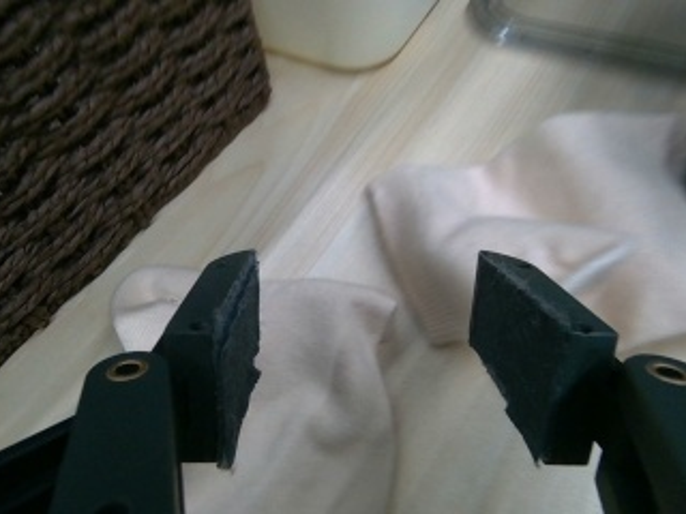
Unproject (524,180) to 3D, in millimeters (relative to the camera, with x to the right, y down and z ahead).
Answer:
(66, -28, 172)

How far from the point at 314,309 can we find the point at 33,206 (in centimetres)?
9.6

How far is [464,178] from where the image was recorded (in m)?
0.175

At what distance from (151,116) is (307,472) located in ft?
0.428

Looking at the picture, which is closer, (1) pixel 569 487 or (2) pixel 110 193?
(1) pixel 569 487

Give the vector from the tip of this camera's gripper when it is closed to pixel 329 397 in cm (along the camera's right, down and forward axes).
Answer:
(-1.0, 3.7, 3.2)

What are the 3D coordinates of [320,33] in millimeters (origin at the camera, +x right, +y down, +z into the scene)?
(-10, -99, 205)

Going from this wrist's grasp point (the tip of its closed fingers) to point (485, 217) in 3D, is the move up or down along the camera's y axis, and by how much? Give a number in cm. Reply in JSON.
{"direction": "up", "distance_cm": 2.1}

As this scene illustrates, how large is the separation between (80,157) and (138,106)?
2.6 cm

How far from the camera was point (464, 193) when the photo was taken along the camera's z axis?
0.561ft

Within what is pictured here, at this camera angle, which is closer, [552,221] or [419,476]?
[419,476]

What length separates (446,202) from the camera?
16.5 cm

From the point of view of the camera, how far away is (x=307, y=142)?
0.659 ft

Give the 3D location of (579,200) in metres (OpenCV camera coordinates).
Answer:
(0.079, -0.019, 0.158)

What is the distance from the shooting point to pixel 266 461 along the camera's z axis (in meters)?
0.138

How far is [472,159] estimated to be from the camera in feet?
0.620

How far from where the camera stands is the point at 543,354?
2.95 inches

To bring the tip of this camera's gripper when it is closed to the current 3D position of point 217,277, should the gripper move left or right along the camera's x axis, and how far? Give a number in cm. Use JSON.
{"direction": "left", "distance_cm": 2.9}

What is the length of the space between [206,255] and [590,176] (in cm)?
13.9

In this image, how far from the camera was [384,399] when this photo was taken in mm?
144

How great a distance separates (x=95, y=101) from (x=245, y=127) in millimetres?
73

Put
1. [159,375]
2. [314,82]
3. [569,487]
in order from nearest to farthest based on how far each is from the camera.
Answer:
[159,375] → [569,487] → [314,82]

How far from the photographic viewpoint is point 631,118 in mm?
174

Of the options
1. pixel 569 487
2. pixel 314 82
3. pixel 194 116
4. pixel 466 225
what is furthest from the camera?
pixel 314 82

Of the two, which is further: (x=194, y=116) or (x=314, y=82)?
(x=314, y=82)

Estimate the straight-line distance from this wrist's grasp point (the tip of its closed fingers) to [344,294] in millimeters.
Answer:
40
